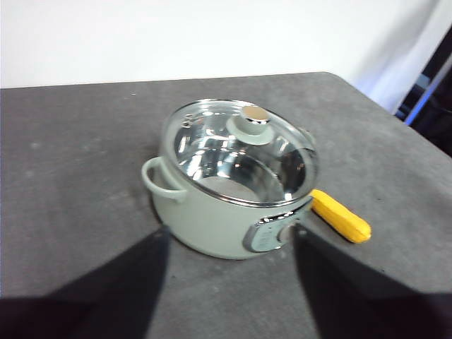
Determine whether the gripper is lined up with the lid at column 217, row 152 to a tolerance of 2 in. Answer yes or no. no
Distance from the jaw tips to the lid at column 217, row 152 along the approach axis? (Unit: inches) around 17.0 in
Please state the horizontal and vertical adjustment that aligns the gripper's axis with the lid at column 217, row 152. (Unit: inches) 1.0 in to the left, 3.9 in down
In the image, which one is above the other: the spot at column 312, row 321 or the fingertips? the fingertips
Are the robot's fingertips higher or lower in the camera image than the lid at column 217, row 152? lower
